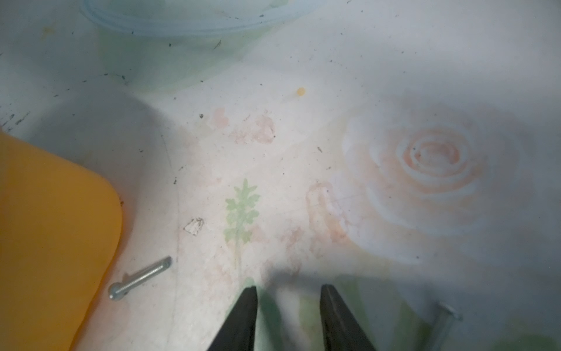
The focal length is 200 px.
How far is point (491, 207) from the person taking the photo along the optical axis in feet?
0.320

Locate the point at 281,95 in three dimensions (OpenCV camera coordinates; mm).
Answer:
(-1, -57, 139)

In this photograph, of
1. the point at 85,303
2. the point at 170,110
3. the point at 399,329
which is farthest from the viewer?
the point at 170,110

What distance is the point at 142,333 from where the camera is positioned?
0.361 feet

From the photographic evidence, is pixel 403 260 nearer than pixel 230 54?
Yes

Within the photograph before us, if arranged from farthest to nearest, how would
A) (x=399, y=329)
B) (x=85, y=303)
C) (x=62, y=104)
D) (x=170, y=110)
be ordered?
(x=62, y=104) > (x=170, y=110) > (x=85, y=303) > (x=399, y=329)

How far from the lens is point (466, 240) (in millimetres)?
96

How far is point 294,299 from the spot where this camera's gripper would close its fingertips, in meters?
0.010

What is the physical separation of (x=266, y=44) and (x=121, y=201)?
0.153 m

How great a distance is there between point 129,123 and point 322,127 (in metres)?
0.153

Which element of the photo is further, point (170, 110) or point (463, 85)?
point (170, 110)

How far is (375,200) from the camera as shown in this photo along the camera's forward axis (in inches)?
4.26

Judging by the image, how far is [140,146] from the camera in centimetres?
14.9

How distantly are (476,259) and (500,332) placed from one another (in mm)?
28

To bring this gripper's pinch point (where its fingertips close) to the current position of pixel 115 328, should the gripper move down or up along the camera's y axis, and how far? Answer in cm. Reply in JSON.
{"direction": "down", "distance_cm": 2.9}

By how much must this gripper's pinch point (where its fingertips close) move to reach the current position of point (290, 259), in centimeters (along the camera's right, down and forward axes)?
(0.3, -1.1, 1.2)

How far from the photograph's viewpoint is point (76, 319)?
11.1cm

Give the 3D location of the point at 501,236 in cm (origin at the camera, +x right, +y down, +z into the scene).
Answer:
(10.4, 2.4, 9.4)

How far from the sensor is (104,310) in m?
0.118

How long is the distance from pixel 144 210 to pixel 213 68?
112mm

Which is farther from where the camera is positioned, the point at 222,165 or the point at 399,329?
the point at 222,165

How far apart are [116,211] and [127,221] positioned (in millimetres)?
10

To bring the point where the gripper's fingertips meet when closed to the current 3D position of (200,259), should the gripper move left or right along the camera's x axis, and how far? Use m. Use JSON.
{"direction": "left", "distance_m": 0.050}

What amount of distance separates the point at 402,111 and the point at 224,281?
0.140 meters

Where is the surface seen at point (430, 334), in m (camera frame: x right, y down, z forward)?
(0.066, 0.064, 0.088)

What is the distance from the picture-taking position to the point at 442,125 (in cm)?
11.3

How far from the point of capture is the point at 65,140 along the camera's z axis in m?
0.166
